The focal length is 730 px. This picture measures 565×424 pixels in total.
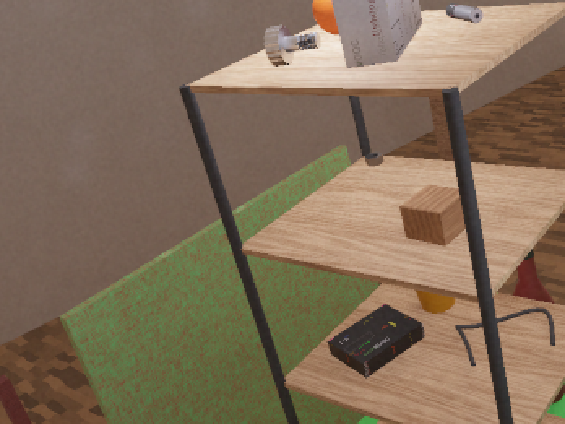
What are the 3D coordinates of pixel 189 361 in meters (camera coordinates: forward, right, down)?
(1.506, -0.181, 0.296)

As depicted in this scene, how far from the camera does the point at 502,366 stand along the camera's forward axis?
2.567 ft

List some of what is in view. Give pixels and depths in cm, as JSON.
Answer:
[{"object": "block", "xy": [434, 215], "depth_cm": 85.5}]

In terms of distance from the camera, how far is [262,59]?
955 millimetres

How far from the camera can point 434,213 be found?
854 millimetres

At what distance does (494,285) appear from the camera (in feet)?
2.52

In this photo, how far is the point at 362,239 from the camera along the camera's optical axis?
37.00 inches

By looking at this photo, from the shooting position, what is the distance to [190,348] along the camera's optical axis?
4.932ft

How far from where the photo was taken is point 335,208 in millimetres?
1044

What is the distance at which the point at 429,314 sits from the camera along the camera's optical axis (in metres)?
1.15
